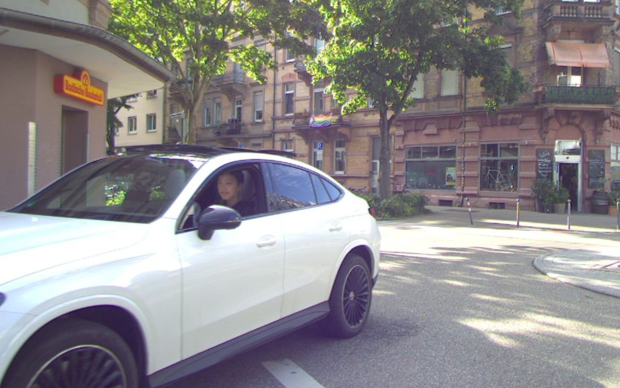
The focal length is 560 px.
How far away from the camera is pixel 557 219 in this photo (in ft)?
63.6

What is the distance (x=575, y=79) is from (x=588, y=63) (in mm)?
933

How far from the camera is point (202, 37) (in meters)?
14.5

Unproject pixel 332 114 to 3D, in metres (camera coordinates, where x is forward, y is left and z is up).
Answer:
(33.22, -1.33, 4.55)

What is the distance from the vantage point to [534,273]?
8.08m

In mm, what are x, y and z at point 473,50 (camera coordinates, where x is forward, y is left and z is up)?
(21592, -6442, 5414)

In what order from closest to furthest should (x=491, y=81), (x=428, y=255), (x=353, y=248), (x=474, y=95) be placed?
(x=353, y=248), (x=428, y=255), (x=491, y=81), (x=474, y=95)

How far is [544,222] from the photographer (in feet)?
61.4

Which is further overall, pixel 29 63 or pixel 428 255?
pixel 428 255

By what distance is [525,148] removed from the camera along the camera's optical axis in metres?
24.7

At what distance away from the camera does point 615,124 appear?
26.0 m

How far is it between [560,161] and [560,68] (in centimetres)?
551

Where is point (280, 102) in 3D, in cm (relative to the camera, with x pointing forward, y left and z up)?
(3688, 193, 583)

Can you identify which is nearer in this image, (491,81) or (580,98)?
(491,81)

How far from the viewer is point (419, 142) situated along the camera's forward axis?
28.9 metres

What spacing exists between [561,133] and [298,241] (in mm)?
23458

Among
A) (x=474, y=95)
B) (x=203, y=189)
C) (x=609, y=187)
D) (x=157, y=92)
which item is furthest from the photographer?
(x=157, y=92)

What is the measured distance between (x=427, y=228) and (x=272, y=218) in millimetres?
11876

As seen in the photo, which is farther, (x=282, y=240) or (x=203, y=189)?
(x=282, y=240)

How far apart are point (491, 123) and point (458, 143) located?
2008 millimetres

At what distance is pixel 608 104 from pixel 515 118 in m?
3.90

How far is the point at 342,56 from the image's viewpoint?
879 inches

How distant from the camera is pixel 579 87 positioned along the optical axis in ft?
77.0
